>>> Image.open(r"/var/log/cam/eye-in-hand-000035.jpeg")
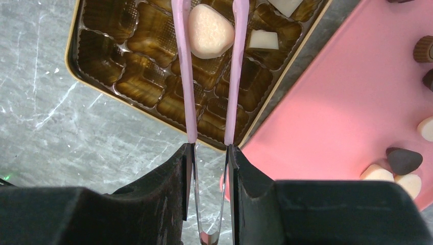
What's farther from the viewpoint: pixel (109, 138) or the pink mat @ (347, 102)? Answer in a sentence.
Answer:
Between pixel (109, 138) and the pink mat @ (347, 102), the one lying at greater depth is pixel (109, 138).
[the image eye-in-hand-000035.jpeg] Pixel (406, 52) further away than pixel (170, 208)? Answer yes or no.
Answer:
yes
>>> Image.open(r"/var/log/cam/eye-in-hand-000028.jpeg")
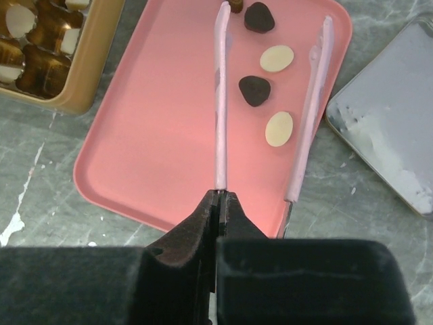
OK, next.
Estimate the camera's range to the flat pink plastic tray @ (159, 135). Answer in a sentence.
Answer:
The flat pink plastic tray @ (159, 135) appears at a camera distance of 320 millimeters.
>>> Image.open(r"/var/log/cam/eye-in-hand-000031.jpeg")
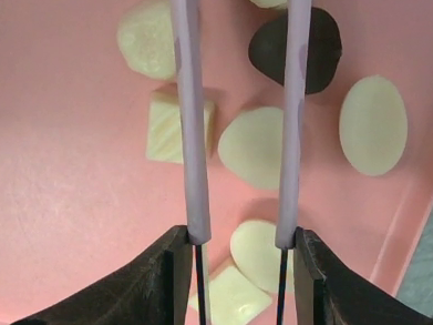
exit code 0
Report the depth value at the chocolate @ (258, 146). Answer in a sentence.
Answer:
From the viewpoint of this photo, the chocolate @ (258, 146) is 189 millimeters away.
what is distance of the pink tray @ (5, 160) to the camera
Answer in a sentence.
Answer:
From the lens, the pink tray @ (5, 160) is about 208 millimeters away.
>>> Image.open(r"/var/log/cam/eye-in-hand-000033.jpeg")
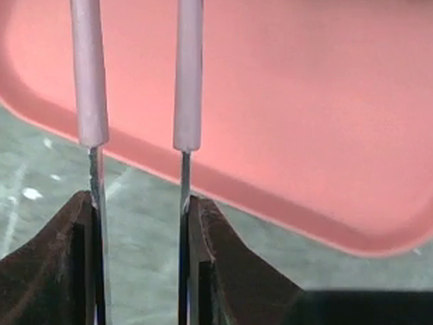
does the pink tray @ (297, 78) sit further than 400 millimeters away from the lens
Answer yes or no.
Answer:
no
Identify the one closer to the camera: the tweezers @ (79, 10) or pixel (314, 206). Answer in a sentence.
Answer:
From the camera's viewpoint, the closer of the tweezers @ (79, 10) and pixel (314, 206) is the tweezers @ (79, 10).
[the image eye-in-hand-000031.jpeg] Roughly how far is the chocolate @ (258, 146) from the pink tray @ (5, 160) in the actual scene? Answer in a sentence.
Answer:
The straight-line distance between the chocolate @ (258, 146) and the pink tray @ (5, 160) is 106 millimeters.
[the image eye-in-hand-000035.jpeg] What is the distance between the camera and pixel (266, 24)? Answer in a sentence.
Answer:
Relative to the camera, pixel (266, 24) sits at a depth of 198 millimeters.
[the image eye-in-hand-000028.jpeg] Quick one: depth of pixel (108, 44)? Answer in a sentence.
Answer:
Pixel (108, 44) sits 314 millimeters from the camera.
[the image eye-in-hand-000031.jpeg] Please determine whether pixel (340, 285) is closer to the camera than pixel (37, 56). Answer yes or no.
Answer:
yes
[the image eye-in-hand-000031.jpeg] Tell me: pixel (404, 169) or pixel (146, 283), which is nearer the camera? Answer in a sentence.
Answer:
Measured from the camera, the closer of pixel (404, 169) and pixel (146, 283) is pixel (146, 283).
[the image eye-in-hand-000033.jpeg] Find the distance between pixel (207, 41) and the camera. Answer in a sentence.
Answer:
Measured from the camera, pixel (207, 41) is 254 millimeters away.
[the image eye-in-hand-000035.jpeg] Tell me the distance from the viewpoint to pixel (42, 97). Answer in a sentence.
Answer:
In camera coordinates, pixel (42, 97) has a depth of 279 millimeters.
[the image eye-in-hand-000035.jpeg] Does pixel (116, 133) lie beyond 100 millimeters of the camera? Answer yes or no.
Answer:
yes
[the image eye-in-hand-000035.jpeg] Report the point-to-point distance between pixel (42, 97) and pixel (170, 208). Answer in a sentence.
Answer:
The distance separating pixel (42, 97) and pixel (170, 208) is roughly 301 millimeters.
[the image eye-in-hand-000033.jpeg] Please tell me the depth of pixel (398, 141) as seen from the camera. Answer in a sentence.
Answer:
From the lens, pixel (398, 141) is about 278 millimeters away.
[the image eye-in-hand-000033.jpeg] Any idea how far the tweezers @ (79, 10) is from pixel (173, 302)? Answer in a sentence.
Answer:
The distance separating the tweezers @ (79, 10) and pixel (173, 302) is roughly 223 millimeters.
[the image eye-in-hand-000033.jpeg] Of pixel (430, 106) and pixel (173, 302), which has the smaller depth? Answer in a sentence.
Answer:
Comparing pixel (430, 106) and pixel (173, 302), the smaller distance from the camera belongs to pixel (430, 106).
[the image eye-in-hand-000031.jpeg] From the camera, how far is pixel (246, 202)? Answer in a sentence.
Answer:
Pixel (246, 202) appears at a camera distance of 212 millimeters.
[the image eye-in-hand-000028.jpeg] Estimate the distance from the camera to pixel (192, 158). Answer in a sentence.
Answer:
The scene depth at pixel (192, 158) is 320 millimeters.
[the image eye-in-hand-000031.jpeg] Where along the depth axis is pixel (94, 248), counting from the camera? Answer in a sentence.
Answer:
The camera is separated from pixel (94, 248) by 220 millimeters.
